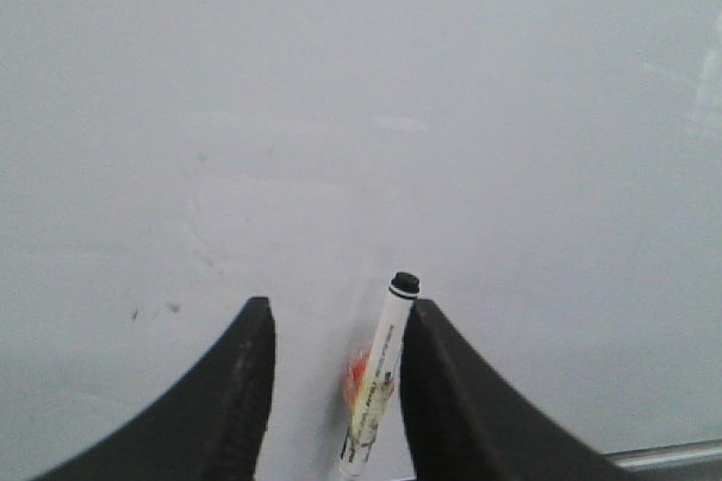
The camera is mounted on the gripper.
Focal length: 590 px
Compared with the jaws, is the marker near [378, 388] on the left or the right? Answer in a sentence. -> To reach the marker near [378, 388], the hand has to go right.
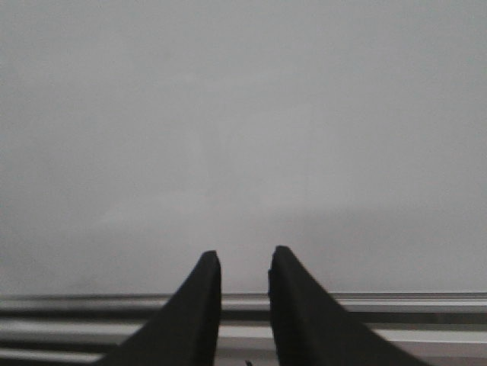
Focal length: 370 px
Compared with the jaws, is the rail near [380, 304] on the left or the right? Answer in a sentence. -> To reach the rail near [380, 304], the hand has to go right.
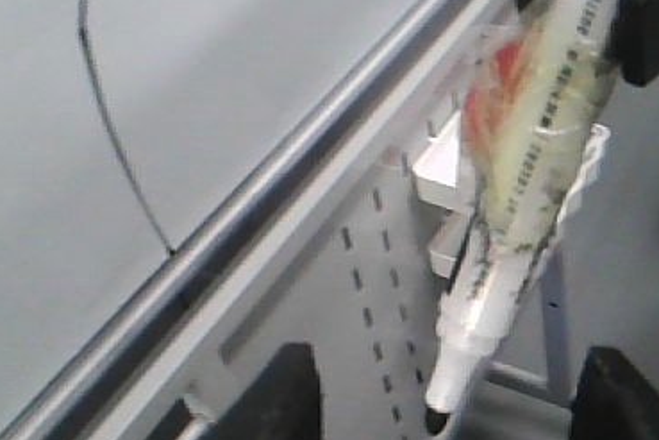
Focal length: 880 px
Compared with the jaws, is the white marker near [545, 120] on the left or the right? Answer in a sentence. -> To reach the white marker near [545, 120], the hand has to go right.
